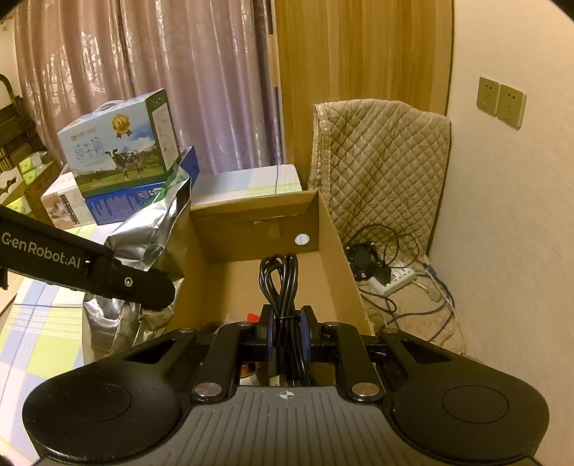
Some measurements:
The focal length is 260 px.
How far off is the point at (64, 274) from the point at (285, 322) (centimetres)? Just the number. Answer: 9.8
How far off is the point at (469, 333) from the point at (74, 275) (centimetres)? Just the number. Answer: 86.5
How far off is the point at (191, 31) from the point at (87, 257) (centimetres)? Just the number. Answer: 156.2
